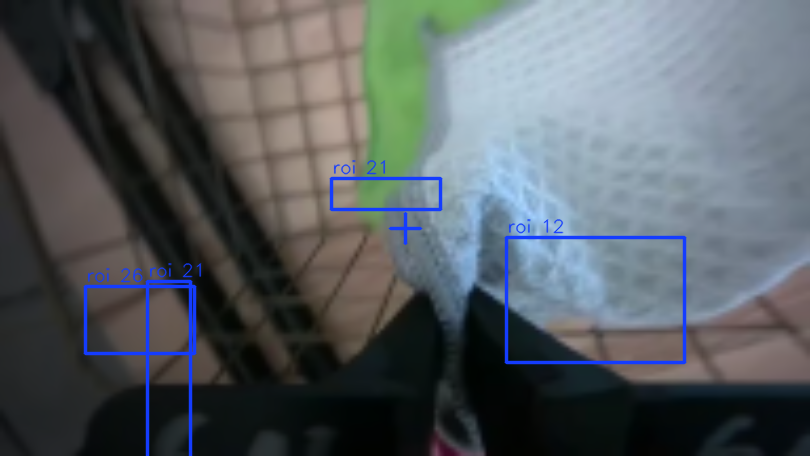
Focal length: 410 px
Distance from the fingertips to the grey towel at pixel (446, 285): 0.9in.
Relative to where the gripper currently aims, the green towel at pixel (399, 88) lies 0.6in left and 2.1in up.
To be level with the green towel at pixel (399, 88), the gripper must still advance 5.0in.
